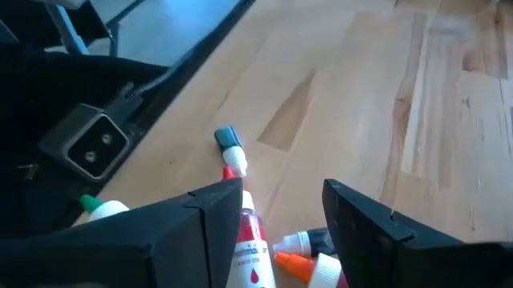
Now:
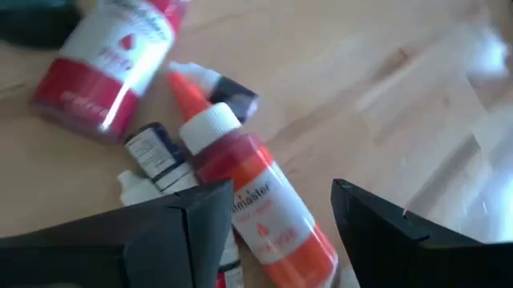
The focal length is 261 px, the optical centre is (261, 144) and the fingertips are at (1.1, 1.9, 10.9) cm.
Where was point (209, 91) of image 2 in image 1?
[309, 249]
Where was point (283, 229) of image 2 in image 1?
out of view
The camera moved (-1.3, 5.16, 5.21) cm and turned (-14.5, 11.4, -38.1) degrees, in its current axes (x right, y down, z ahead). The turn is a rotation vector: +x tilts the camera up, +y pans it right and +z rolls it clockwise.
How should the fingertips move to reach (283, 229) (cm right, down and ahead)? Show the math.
In image 1: out of view, so can't triangulate
Estimated depth ≈ 11.4 cm
Right of the camera = (x − centre x) × depth / focal length = (283 − 261) × 11.4 / 261 = 1.0 cm
Down from the camera = (y − centre y) × depth / focal length = (229 − 144) × 11.4 / 261 = 3.7 cm
Offset = (right, down, depth) − fingertips = (1.0, 3.7, 11.4) − (1.1, 1.9, 10.9) = (-0.1, 1.8, 0.5) cm
If I closed now, would that point be between the fingertips? no
